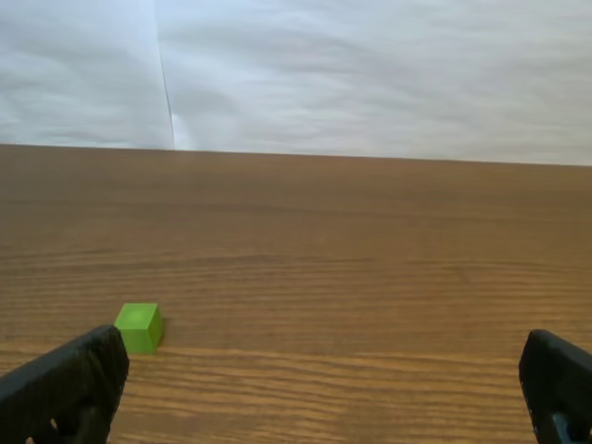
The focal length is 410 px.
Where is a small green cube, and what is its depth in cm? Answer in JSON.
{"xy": [141, 324], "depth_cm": 29.8}
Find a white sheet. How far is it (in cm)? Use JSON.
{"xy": [45, 67], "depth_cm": 57.0}
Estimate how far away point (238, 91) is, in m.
0.583
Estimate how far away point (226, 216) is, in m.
0.474
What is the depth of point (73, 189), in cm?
51.9
